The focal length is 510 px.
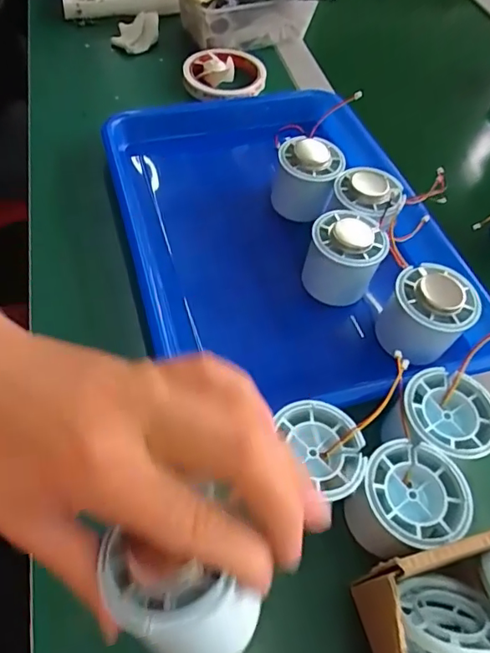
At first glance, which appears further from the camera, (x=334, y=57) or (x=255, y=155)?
(x=334, y=57)

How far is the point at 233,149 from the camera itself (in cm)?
49.7

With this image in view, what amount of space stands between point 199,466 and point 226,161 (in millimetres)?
392

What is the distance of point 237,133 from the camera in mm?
492

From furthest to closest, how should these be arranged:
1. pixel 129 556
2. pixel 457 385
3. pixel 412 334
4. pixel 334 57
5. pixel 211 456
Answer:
pixel 334 57
pixel 412 334
pixel 457 385
pixel 129 556
pixel 211 456

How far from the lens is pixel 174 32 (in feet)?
2.034

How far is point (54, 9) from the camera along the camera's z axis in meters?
0.608

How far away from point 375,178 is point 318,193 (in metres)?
0.047

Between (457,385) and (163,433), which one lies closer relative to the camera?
(163,433)

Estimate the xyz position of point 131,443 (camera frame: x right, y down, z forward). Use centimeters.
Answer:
(-3.8, 3.9, 17.0)

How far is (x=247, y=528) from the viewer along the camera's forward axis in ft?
0.590

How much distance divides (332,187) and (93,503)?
33.0 centimetres

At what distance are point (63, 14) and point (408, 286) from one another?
550mm

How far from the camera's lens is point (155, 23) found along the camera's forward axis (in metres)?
0.591

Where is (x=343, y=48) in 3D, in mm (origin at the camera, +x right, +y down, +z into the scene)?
(301, -852, 1533)

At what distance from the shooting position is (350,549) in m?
0.318

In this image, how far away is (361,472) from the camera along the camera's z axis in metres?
0.287

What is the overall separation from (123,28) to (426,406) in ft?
1.847

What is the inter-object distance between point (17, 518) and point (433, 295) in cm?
28.5

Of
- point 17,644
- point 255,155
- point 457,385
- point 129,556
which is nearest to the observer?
point 129,556

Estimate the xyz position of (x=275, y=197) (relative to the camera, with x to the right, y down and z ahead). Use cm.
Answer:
(2.6, -11.4, 44.5)

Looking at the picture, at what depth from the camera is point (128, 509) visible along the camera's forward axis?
0.170m

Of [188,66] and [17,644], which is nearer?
[17,644]
